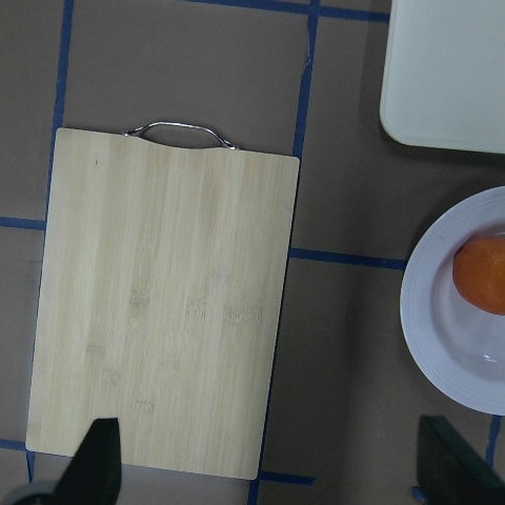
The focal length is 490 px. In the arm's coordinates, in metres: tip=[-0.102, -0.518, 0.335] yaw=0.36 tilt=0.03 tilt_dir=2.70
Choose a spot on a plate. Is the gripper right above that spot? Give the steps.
Plate: at (496, 363)
Where the gripper would land: (247, 284)
Offset right in the picture ≈ 0.250 m
Offset up in the picture ≈ -0.082 m
Picture right, in the arm's axes = (cos(yaw), sin(yaw)) = (cos(0.36), sin(0.36)) = (0.936, 0.352)
Picture up, in the arm's axes = (-sin(yaw), cos(yaw)) = (-0.352, 0.936)
Move = offset right × picture right + offset up × picture up = 0.250 × (0.936, 0.352) + (-0.082) × (-0.352, 0.936) = (0.263, 0.011) m
Goal = tip + move = (-0.102, -0.518) + (0.263, 0.011) = (0.161, -0.507) m
Distance to move = √(0.263² + 0.011²) = 0.263 m
Lined up (within 0.02 m)? 0.263 ≥ 0.02, so no
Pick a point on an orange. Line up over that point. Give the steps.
Orange: at (499, 273)
Where the gripper would land: (247, 284)
Offset right in the picture ≈ 0.220 m
Offset up in the picture ≈ 0.017 m
Picture right, in the arm's axes = (cos(yaw), sin(yaw)) = (cos(0.36), sin(0.36)) = (0.936, 0.352)
Picture up, in the arm's axes = (-sin(yaw), cos(yaw)) = (-0.352, 0.936)
Move = offset right × picture right + offset up × picture up = 0.220 × (0.936, 0.352) + 0.017 × (-0.352, 0.936) = (0.200, 0.093) m
Goal = tip + move = (-0.102, -0.518) + (0.200, 0.093) = (0.098, -0.425) m
Distance to move = √(0.200² + 0.093²) = 0.221 m
Lined up before moving (within 0.02 m)? 0.221 ≥ 0.02, so no
